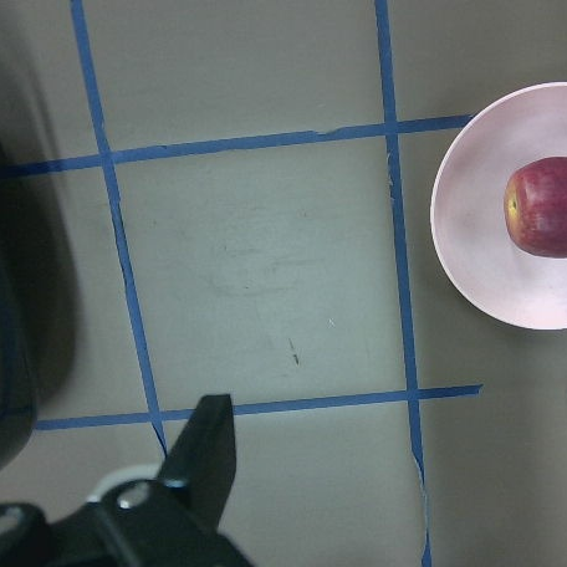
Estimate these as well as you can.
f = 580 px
the apple at (560, 207) left/right of gripper	right
forward distance from the gripper tips along the gripper's axis to the apple at (560, 207)	10.3 inches
the apple at (560, 207) offset above or below gripper aim (wrist camera)	1.1 inches up
